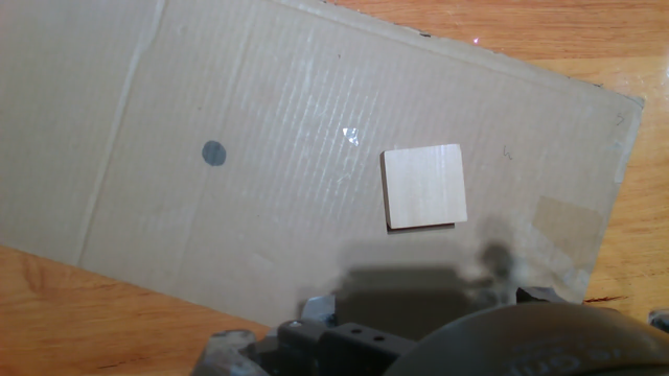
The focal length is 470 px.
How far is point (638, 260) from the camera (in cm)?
42.3
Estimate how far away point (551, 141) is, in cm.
41.8
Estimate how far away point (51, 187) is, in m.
0.42
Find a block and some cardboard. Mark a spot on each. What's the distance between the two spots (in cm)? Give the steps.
Block: at (421, 170), depth ≈ 36.0 cm
Cardboard: at (307, 84), depth ≈ 41.8 cm
Offset across the image ≈ 12.0 cm
Depth offset = 41.8 - 36.0 = 5.8 cm
Distance = sqrt(offset across the image^2 + depth offset^2) = sqrt(12.0^2 + 5.8^2) = 13.3 cm
